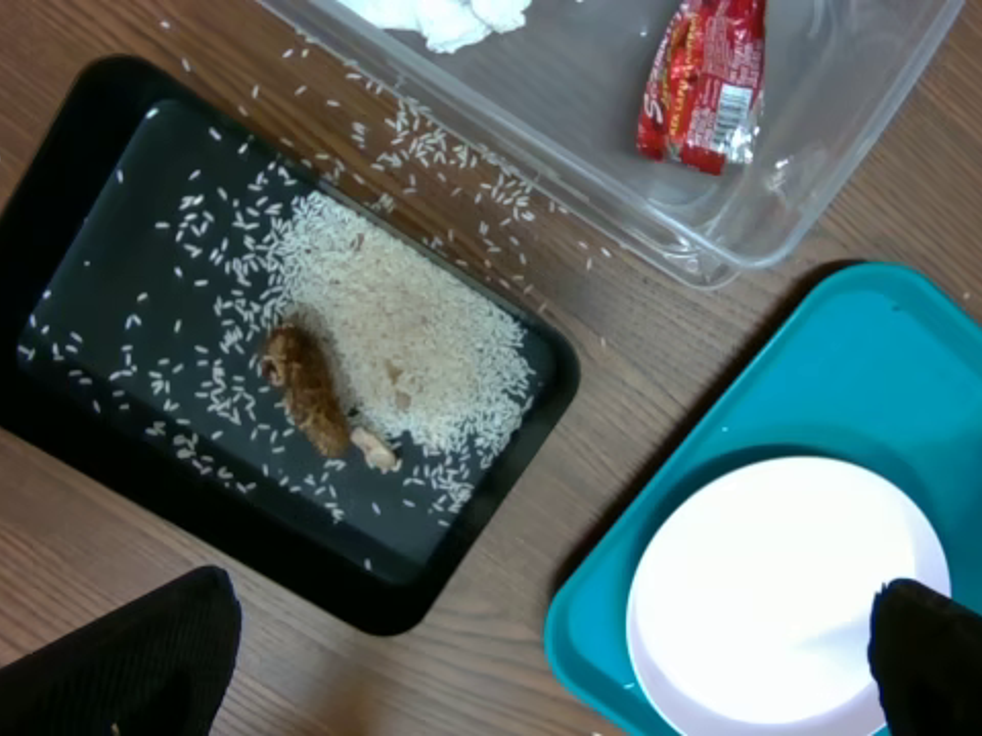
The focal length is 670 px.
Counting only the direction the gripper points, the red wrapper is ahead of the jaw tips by 28 centimeters.
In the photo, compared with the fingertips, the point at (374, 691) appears lower.
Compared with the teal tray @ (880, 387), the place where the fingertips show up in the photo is lower.
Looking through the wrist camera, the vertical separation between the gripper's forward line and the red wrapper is 6 centimeters up.
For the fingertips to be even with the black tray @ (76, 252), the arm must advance 26 centimeters.
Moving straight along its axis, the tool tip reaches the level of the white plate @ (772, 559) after 23 centimeters.
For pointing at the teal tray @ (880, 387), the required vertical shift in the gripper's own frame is down.
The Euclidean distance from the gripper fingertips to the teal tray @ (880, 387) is 34 centimeters.
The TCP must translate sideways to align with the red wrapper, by 7 centimeters to the right.
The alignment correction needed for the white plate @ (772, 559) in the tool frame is 12 centimeters to the right and 20 centimeters down.
